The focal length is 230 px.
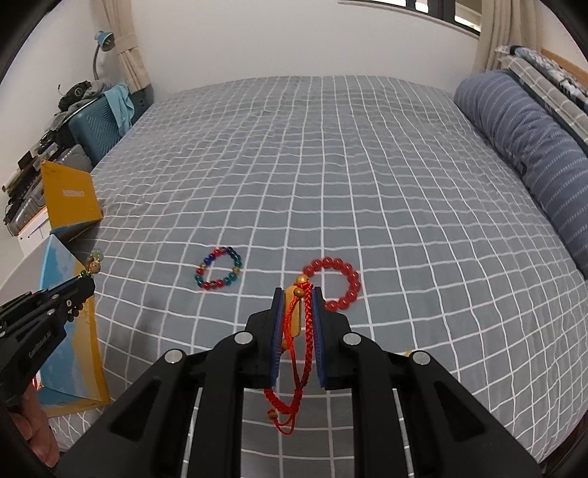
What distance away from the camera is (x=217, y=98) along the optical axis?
2.422 feet

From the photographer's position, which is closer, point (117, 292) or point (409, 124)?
point (117, 292)

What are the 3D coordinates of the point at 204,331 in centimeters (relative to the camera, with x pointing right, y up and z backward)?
(-10.9, -10.5, -22.7)

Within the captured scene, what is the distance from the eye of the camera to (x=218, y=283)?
0.879ft

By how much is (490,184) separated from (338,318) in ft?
1.91

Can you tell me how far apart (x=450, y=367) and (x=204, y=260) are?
337mm

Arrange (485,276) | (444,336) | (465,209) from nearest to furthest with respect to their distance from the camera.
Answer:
1. (444,336)
2. (485,276)
3. (465,209)

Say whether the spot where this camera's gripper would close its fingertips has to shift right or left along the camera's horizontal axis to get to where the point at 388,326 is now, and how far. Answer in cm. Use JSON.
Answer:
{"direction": "right", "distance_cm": 9.6}

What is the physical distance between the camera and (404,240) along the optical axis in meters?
0.30

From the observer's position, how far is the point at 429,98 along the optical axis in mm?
682

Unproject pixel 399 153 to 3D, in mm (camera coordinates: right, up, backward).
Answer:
(240, 208, -479)

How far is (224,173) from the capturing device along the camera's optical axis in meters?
0.44

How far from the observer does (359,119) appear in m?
0.61

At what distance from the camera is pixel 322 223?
33.2cm

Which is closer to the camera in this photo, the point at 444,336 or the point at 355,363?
the point at 355,363

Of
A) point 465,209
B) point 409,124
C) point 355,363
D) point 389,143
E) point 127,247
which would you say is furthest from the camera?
point 409,124

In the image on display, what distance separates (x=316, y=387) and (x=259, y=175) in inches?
14.57

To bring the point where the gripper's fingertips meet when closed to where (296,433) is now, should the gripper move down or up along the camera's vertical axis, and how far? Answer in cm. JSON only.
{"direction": "down", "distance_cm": 15.0}

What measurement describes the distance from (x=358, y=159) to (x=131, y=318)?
0.50 meters

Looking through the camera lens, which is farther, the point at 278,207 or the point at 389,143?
the point at 389,143

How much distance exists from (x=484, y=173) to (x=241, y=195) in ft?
1.97

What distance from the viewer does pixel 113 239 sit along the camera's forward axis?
1.082 ft

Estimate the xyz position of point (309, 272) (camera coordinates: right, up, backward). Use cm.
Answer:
(1.2, -4.0, -27.2)

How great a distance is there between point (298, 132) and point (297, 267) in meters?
0.42

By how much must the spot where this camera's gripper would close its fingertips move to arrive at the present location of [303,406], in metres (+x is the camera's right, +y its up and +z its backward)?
(0.002, -0.124, -0.046)

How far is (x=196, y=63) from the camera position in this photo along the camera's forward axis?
0.75m

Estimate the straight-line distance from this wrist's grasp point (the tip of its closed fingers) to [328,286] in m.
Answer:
0.14
